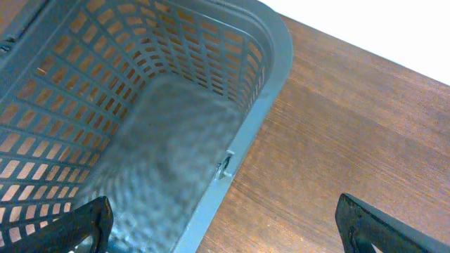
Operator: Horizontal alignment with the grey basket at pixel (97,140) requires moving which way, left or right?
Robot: left
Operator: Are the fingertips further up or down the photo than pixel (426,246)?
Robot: up
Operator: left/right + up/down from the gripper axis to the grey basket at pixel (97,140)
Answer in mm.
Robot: left by 249, down by 145
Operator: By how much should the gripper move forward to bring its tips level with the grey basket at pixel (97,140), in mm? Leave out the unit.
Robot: 311
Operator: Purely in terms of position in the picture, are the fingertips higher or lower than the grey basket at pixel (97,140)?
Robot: lower
